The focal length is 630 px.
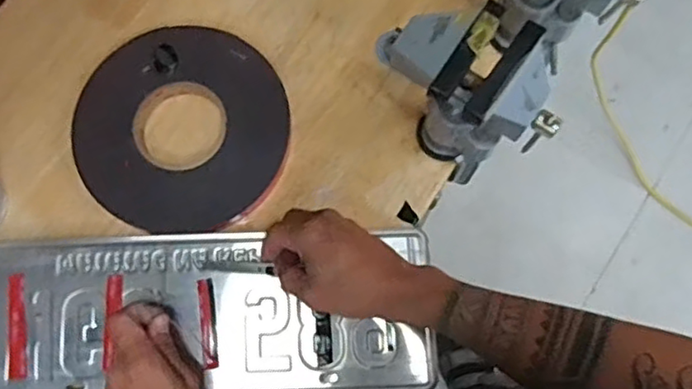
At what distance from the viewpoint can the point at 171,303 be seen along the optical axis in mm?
523

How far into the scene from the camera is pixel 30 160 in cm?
57.3

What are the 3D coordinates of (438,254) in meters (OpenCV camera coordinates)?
(0.198, 0.129, 1.356)

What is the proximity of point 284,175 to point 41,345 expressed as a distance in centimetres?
25.0

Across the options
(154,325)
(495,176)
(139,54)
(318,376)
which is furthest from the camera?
(495,176)

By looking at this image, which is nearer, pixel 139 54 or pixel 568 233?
pixel 139 54

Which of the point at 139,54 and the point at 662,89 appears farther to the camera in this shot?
the point at 662,89

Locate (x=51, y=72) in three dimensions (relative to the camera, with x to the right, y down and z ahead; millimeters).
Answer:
(-281, -117, 591)

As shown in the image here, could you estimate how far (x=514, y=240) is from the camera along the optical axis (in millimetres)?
1314

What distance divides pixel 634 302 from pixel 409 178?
986 mm

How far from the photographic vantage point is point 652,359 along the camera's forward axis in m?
0.367

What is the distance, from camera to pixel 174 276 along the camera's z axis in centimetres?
52.6

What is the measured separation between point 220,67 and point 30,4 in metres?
0.213

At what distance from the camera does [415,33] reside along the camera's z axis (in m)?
0.445

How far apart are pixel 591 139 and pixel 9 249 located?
1197 mm

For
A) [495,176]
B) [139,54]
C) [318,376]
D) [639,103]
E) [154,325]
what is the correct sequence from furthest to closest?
1. [639,103]
2. [495,176]
3. [139,54]
4. [318,376]
5. [154,325]

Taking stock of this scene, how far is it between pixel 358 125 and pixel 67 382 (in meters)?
0.332

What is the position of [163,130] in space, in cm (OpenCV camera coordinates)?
(-16.5, -5.8, 56.4)

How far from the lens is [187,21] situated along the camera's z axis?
60.4 cm

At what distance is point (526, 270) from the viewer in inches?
51.75

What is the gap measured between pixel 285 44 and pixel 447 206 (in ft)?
2.634

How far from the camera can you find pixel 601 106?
1359 mm
